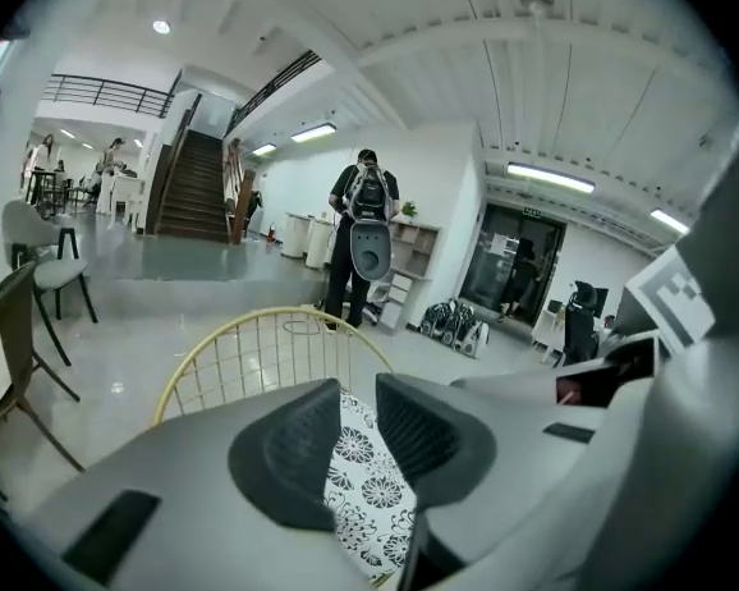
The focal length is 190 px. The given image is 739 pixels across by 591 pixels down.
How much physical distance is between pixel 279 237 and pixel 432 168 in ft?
10.91

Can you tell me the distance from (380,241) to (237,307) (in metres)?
1.36

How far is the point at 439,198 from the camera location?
204.5cm

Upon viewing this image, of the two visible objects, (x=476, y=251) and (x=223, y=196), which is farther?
(x=476, y=251)

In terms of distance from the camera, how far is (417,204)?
2.19m

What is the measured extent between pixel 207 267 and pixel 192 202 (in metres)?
2.32

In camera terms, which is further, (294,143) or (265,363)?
(294,143)

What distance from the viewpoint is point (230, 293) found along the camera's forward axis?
1407 millimetres

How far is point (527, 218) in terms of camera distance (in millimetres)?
3373

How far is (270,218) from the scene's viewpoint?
4073 millimetres

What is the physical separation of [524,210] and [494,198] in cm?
69.4

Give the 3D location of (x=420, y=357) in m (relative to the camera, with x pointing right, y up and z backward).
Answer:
(0.487, -0.600, -1.808)

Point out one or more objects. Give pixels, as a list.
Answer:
- cushion (367, 482)

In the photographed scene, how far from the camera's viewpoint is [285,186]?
146.98 inches

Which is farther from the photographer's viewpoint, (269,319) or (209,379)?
(269,319)

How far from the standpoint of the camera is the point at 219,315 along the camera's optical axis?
1.35 m

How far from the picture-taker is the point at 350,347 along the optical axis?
163.1cm

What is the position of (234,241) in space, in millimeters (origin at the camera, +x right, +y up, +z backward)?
(-2146, 842, -2579)
